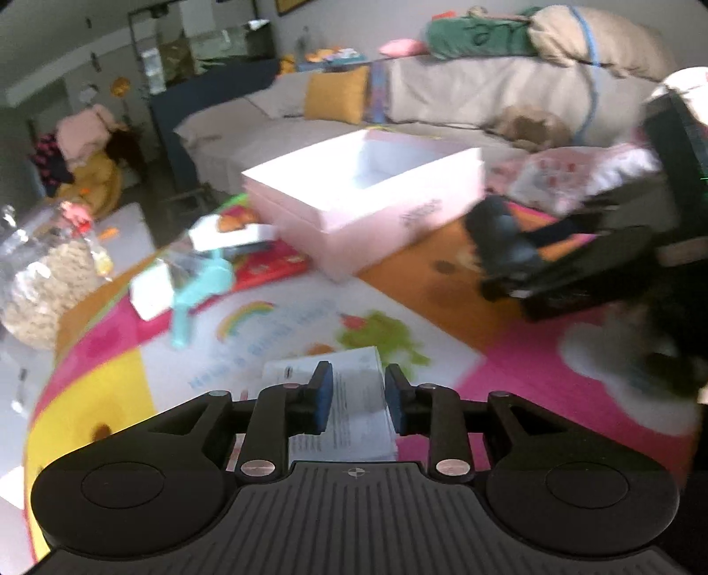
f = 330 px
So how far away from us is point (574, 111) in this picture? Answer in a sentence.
The camera is separated from point (574, 111) by 671 mm.
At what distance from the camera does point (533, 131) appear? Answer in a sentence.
The distance from the camera to point (533, 131) is 674 mm.
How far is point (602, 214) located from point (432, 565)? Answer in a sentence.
In the real scene, point (602, 214) and point (432, 565) are separated by 237 mm, point to point.
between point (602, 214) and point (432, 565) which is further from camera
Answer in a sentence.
Comparing point (602, 214) with point (432, 565), the object at greater depth is point (602, 214).
